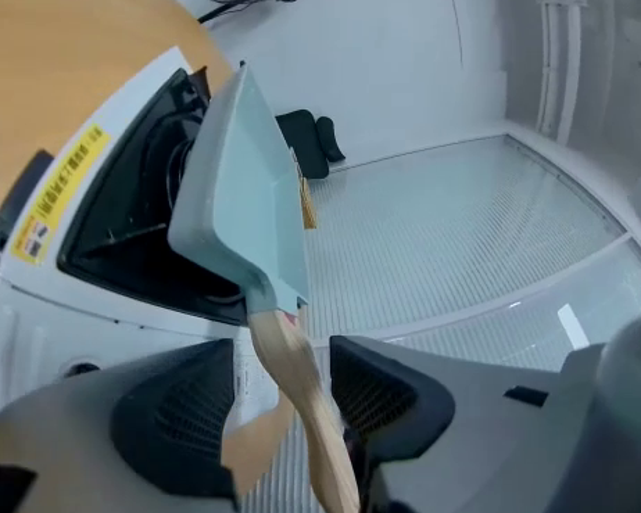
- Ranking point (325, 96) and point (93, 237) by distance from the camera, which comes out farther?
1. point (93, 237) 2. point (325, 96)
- 2.
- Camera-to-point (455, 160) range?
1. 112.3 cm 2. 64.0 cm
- 1.
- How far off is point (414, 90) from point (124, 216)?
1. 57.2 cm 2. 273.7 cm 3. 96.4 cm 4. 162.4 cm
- 4.
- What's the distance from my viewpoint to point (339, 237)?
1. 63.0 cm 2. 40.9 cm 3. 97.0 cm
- 3.
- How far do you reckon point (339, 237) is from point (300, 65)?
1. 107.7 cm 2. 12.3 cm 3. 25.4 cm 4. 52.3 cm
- 1.
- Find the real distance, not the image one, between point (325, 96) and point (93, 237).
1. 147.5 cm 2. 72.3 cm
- 1.
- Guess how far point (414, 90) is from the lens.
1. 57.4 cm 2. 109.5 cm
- 2.
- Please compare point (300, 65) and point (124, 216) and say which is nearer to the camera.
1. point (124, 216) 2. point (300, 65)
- 1.
